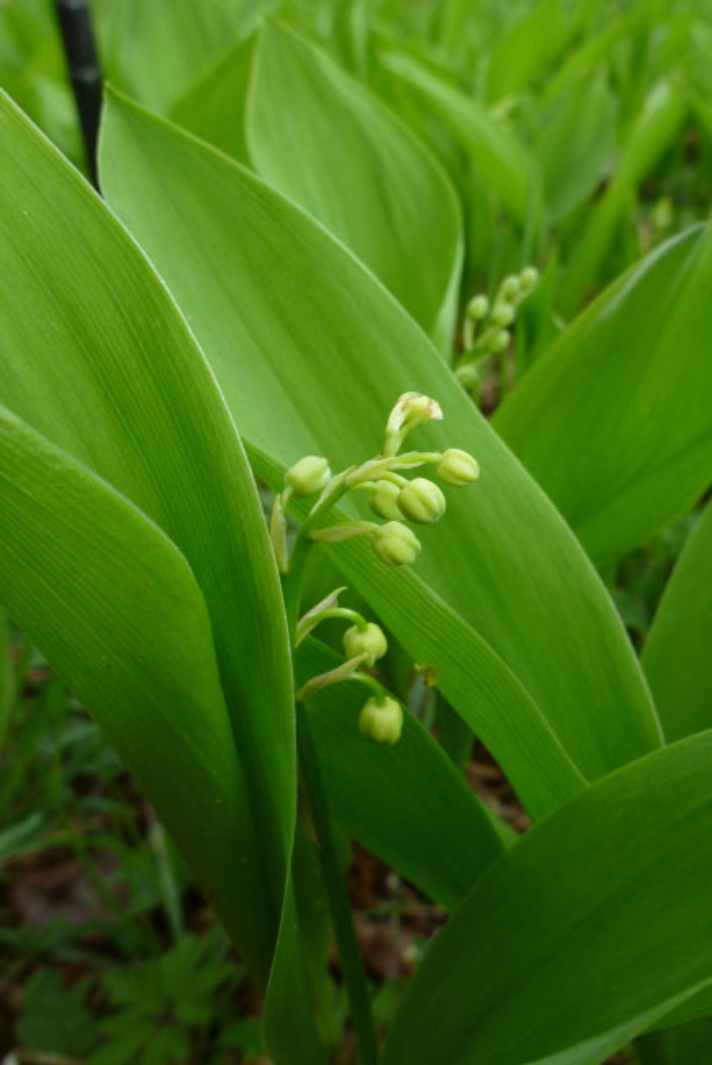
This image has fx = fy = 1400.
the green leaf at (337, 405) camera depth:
22.9 centimeters
